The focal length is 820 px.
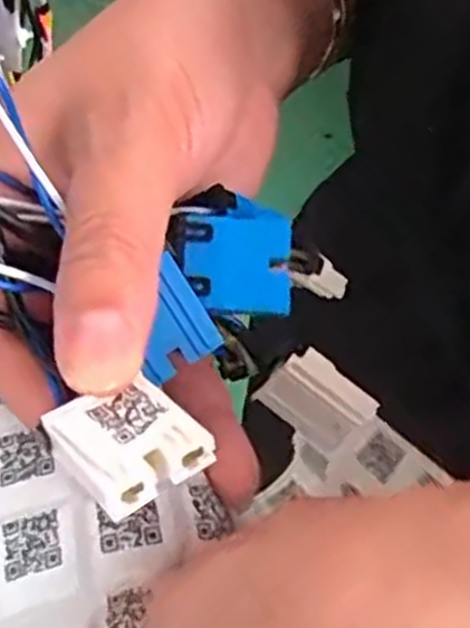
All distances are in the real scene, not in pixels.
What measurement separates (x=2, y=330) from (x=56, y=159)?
0.135 ft

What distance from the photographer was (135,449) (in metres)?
0.153

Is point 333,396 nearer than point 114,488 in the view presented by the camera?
No

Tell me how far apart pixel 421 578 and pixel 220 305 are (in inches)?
3.38

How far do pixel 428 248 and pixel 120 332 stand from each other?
171 millimetres

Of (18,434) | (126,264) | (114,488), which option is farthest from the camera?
(18,434)

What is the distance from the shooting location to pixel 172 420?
0.515ft

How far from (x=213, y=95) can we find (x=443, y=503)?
0.352 ft

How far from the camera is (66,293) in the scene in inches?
6.56

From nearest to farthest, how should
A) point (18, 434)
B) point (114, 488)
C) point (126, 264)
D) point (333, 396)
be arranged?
point (114, 488) < point (126, 264) < point (18, 434) < point (333, 396)

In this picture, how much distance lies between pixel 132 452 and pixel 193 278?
53 millimetres

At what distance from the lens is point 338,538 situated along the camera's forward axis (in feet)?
0.436

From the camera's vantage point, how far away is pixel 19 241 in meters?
0.187

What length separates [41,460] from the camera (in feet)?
0.615

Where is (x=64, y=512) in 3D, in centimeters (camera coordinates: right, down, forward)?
(-3.7, 4.2, 18.0)

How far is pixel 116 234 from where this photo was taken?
0.549ft

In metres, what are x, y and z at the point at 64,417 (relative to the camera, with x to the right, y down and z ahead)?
(-0.033, 0.020, 0.160)

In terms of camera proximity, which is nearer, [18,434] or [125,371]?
[125,371]

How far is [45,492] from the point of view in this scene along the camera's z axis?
0.183m

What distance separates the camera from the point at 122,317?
165mm

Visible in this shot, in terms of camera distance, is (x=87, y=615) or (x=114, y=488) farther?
(x=87, y=615)

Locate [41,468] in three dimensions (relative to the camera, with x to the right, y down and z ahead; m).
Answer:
(-0.044, 0.034, 0.187)

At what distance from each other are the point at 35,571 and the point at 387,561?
81 mm
